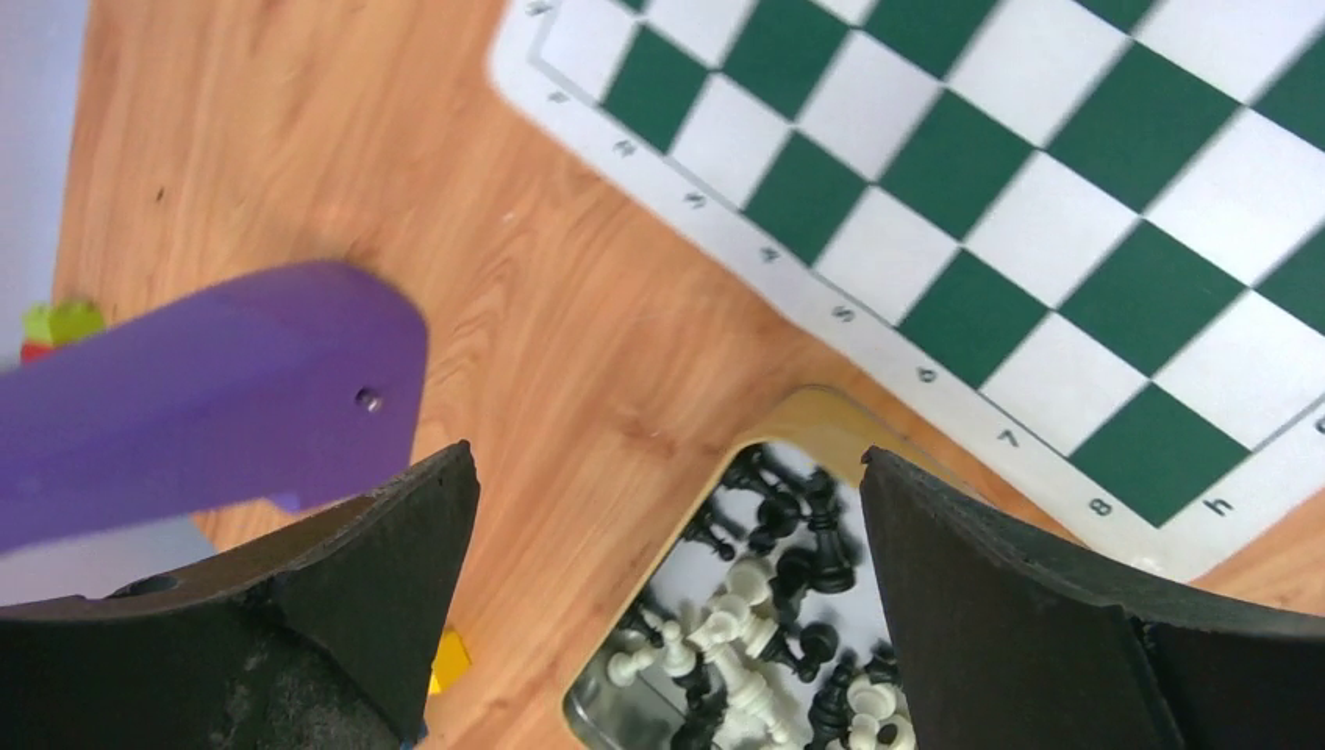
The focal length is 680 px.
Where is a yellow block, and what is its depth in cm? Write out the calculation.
Location: (453, 672)
Edge pixels: (442, 691), (459, 638)
Size in the image = √((459 − 442)² + (691 − 638)²) = 56 px
True size ≈ 3.0 cm
Distance from the camera = focal length × true size ÷ size in the image = 680 × 3.0 ÷ 56 = 36.4 cm
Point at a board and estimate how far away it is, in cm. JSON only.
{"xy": [1000, 180], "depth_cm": 22.2}
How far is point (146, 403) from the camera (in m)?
0.248
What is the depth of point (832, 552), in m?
0.264
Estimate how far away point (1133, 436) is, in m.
0.224
